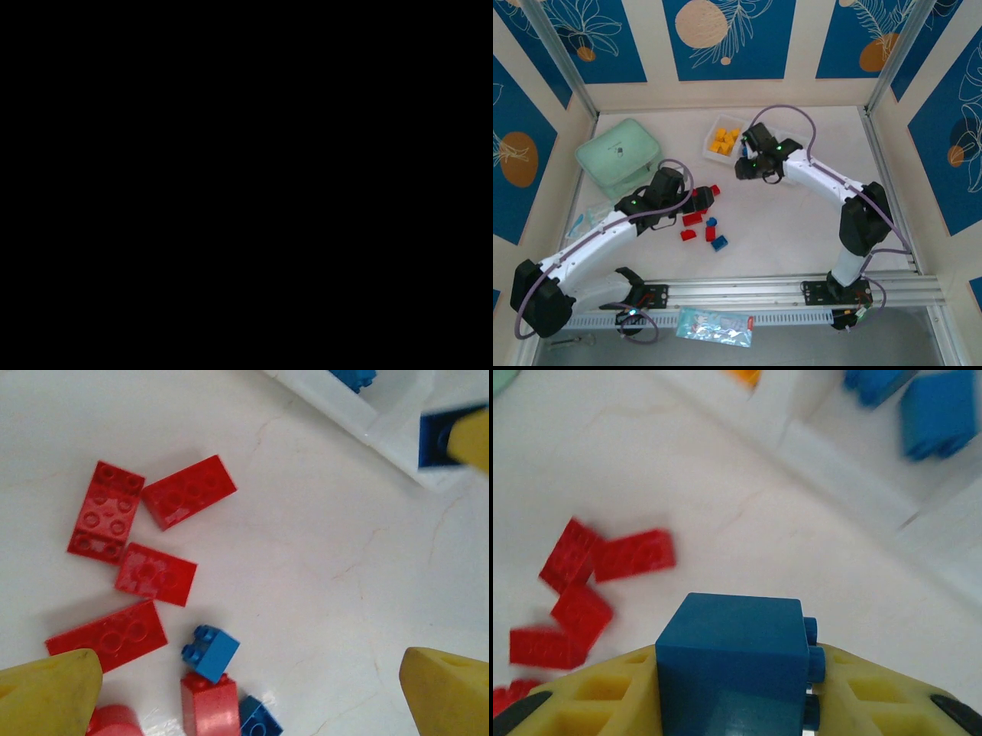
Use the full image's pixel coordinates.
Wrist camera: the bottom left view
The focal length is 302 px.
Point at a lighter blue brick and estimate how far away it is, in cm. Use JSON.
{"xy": [210, 650], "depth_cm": 20.2}
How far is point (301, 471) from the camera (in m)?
0.295
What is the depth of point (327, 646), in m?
0.288
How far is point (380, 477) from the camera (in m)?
0.349
